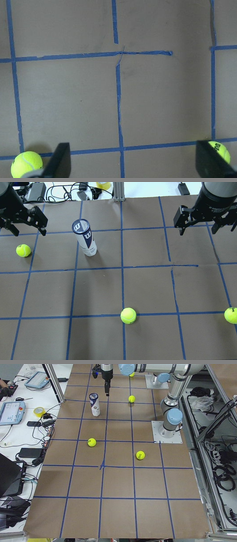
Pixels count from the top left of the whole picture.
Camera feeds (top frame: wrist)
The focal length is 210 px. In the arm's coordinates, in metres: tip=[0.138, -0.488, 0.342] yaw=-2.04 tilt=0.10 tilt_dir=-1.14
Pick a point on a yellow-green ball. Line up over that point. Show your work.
Yellow-green ball: at (26, 164)
Spot straight below the gripper: (113, 92)
Error right in the picture ≈ -0.196 m
Error up in the picture ≈ -0.147 m
Picture right, in the arm's axes = (cos(yaw), sin(yaw)) = (cos(-2.04), sin(-2.04)) = (-0.452, -0.892)
Picture up, in the arm's axes = (-sin(yaw), cos(yaw)) = (0.892, -0.452)
Move = error right * picture right + error up * picture up = -0.196 * (-0.452, -0.892) + (-0.147) * (0.892, -0.452) = (-0.043, 0.241) m
New position = tip + move = (0.138, -0.488) + (-0.043, 0.241) = (0.095, -0.247) m
Length of the move = sqrt((-0.043)^2 + 0.241^2) = 0.245 m
Already lined up (within 0.02 m)? 0.245 >= 0.02, so no
